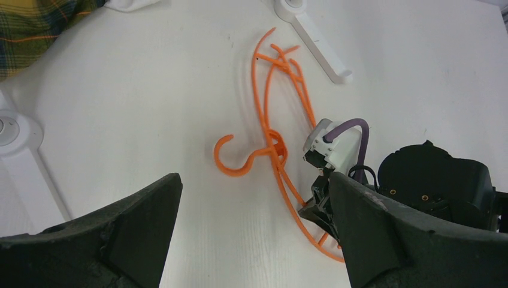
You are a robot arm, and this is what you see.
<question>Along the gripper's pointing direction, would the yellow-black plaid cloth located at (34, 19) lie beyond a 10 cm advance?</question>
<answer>Yes.</answer>
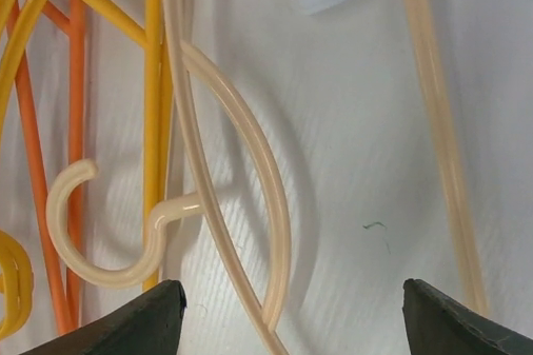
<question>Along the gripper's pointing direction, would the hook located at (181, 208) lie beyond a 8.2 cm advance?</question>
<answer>No.</answer>
